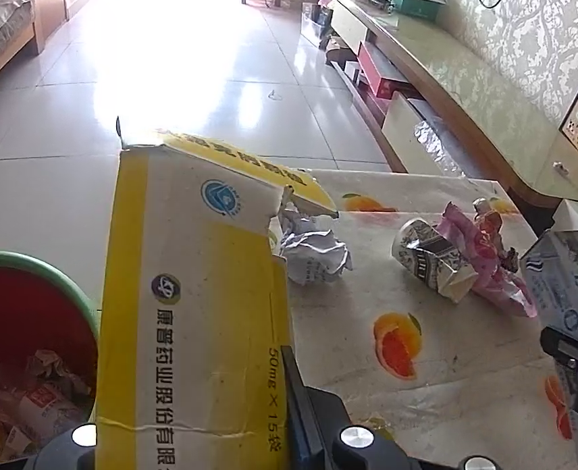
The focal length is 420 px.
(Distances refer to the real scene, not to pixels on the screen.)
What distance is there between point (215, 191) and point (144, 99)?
60.95 inches

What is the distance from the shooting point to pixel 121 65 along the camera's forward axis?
5.532 feet

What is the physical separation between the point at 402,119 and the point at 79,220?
3.187ft

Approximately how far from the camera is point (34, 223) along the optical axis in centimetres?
92.6

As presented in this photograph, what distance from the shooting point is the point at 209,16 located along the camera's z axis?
7.905ft

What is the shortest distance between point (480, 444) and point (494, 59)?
1.40m

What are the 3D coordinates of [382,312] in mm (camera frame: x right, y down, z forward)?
(89, 71, 377)

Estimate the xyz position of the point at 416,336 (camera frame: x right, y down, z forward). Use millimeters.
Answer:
(120, 91, 364)

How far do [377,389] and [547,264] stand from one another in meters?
0.17

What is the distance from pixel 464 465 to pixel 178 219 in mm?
83

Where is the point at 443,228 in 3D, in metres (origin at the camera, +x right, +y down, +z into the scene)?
(0.166, -0.008, 0.422)

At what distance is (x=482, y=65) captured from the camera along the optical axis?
126.4 centimetres

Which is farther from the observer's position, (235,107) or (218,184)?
(235,107)

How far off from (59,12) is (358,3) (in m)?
1.77

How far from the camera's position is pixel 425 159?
107.3cm

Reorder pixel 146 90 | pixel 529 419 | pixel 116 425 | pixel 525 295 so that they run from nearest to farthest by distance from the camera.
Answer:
pixel 116 425 < pixel 529 419 < pixel 525 295 < pixel 146 90

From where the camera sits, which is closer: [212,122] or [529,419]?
[529,419]

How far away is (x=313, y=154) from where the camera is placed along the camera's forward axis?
1363 millimetres

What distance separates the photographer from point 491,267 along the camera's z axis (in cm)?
39.4

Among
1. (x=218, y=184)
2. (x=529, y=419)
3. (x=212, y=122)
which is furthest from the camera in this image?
(x=212, y=122)

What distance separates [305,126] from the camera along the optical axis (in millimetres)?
1492

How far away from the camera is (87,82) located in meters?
1.53

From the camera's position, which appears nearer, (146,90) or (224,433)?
(224,433)
